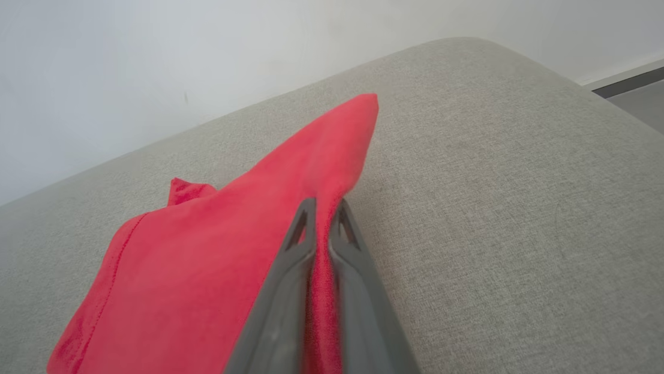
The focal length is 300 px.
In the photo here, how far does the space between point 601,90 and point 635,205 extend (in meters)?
0.687

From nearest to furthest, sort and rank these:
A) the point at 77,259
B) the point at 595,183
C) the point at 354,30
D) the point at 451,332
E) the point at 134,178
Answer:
1. the point at 451,332
2. the point at 595,183
3. the point at 77,259
4. the point at 134,178
5. the point at 354,30

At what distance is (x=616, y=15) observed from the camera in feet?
1.768

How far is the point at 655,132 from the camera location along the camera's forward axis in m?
0.200

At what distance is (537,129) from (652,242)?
0.348 feet

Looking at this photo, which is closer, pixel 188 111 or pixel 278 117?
pixel 278 117

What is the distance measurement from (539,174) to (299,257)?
7.28 inches

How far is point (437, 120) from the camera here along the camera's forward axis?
10.12 inches

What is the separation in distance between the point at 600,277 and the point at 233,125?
1.238 feet

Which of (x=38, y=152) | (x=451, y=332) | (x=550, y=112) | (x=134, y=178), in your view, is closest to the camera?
(x=451, y=332)

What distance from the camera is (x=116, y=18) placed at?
0.453m

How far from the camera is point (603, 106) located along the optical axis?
0.229 m

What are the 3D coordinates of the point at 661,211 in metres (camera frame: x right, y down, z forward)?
(0.185, 0.014, 0.155)

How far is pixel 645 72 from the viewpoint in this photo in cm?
64.8

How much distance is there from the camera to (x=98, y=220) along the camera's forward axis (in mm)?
306

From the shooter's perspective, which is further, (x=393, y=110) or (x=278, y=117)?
(x=278, y=117)

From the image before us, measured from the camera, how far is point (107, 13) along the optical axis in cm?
44.7

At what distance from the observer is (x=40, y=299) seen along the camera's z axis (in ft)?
0.799

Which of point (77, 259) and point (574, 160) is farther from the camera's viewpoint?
point (77, 259)

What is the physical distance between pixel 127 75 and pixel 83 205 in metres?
0.272

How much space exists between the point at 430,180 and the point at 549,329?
0.111 meters

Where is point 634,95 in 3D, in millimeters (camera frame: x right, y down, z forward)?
(730, -222, 683)

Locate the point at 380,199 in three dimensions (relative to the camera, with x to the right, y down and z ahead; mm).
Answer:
(36, 9, 214)
